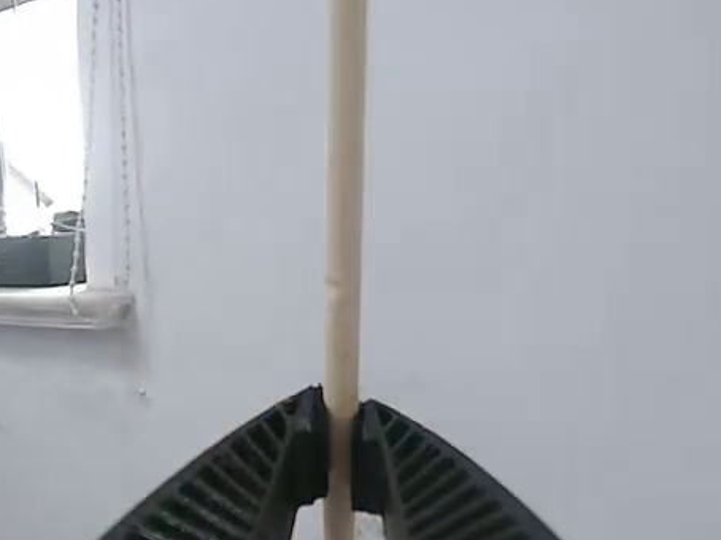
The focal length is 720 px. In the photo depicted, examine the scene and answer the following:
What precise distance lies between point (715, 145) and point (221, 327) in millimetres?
388

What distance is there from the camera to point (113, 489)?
69.8 centimetres

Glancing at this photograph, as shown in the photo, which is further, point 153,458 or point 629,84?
point 153,458

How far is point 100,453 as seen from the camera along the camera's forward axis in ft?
2.298

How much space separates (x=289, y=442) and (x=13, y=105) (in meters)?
0.902

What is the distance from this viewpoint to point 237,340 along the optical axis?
586mm

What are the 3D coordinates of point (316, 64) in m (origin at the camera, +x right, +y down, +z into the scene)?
(-0.031, -0.145, 0.506)

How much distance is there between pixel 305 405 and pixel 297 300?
42.2 cm

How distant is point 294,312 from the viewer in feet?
1.793

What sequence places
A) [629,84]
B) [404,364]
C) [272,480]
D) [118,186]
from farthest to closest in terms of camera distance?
[118,186]
[404,364]
[629,84]
[272,480]

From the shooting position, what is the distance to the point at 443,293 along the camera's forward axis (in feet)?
1.549

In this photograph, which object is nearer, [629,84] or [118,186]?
[629,84]

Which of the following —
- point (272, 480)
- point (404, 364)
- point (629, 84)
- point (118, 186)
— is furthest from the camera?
point (118, 186)

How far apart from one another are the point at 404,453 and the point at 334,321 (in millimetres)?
26

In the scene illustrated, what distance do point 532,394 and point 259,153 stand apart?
0.264 m

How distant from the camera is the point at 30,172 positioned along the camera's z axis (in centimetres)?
87.6

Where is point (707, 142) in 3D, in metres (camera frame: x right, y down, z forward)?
(0.182, -0.067, 0.378)

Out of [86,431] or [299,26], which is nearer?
[299,26]

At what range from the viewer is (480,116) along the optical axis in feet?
1.446

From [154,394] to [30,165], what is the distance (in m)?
0.388

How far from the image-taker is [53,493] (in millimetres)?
750

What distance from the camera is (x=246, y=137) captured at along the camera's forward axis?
54.6 cm

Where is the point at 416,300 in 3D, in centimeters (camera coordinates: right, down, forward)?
(3.8, 2.1, 48.4)
